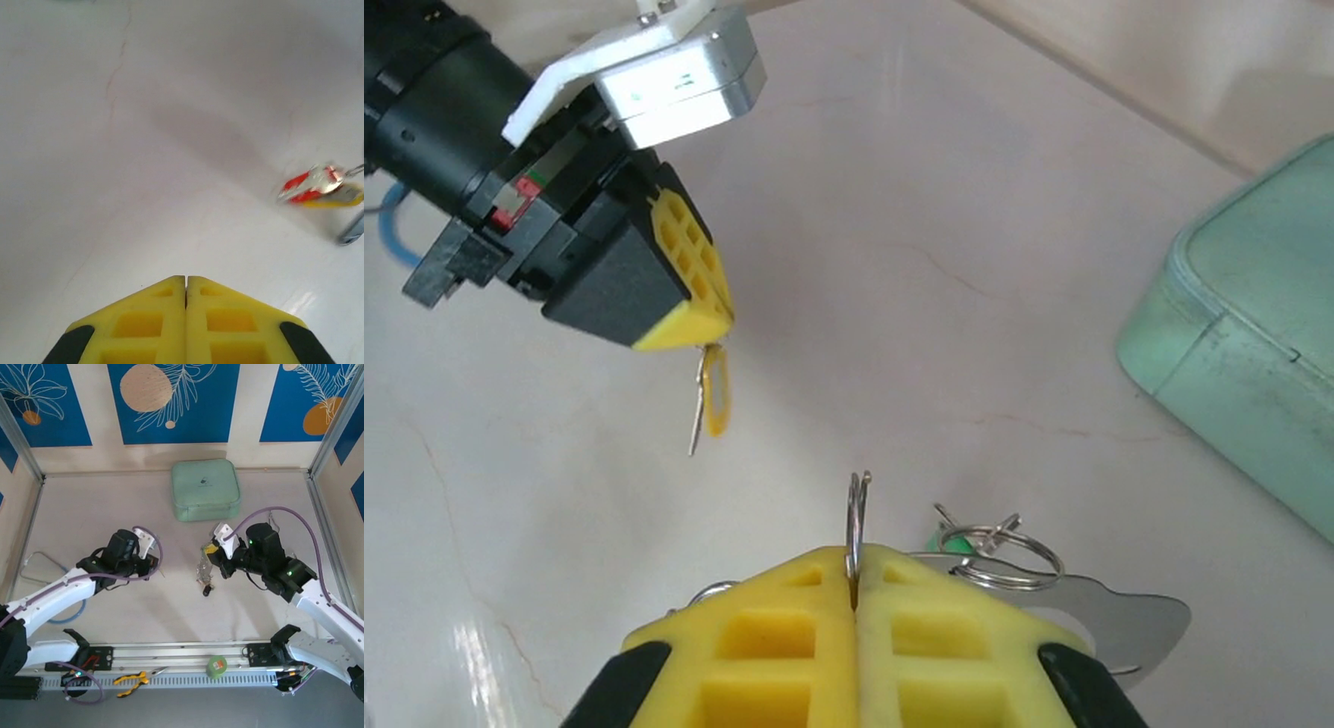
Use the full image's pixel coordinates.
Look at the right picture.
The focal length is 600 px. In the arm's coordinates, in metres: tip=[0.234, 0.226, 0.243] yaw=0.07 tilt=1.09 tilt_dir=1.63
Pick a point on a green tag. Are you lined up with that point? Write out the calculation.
Green tag: at (955, 544)
Spot straight below the gripper: (838, 720)
Gap right in the picture ~ 0.063 m
Gap up in the picture ~ 0.086 m
Picture right, in the arm's axes = (cos(yaw), sin(yaw)) = (cos(0.07), sin(0.07)) = (0.998, 0.070)
Picture up, in the arm's axes = (-sin(yaw), cos(yaw)) = (-0.070, 0.998)
Move = gap right * picture right + gap up * picture up = 0.063 * (0.998, 0.070) + 0.086 * (-0.070, 0.998) = (0.057, 0.090) m
New position = tip + move = (0.234, 0.226) + (0.057, 0.090) = (0.291, 0.316) m
Distance to move = sqrt(0.057**2 + 0.090**2) = 0.107 m
Lined up (within 0.02 m)? 0.107 >= 0.02, so no
